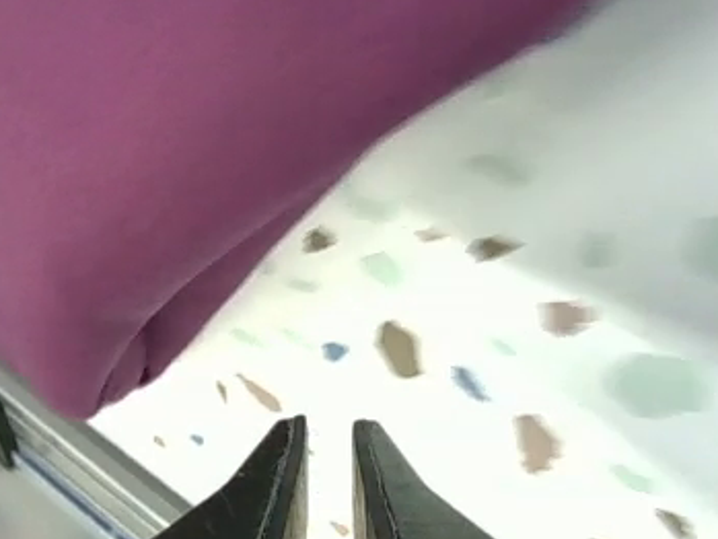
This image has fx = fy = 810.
Between the surface at x=36, y=103 and the surface at x=404, y=511, the one lying at greater depth is the surface at x=36, y=103.
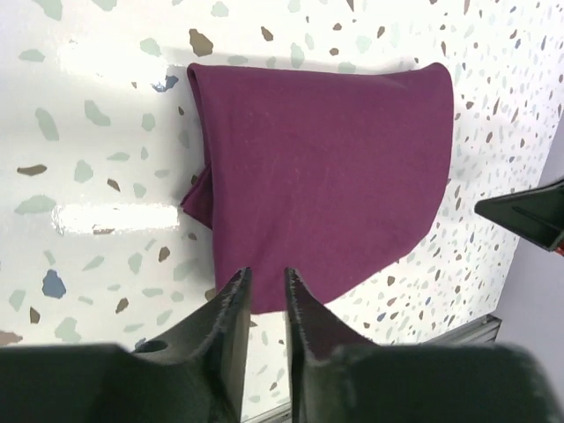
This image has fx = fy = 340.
Between the surface at x=391, y=179 and the surface at x=489, y=14, the one lying at greater depth is the surface at x=489, y=14.
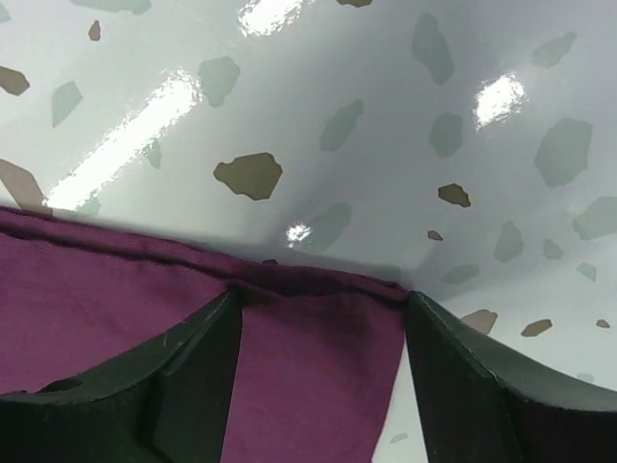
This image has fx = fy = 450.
Between the surface at x=59, y=395 and the surface at x=216, y=330, the one lying at greater depth is the surface at x=216, y=330.
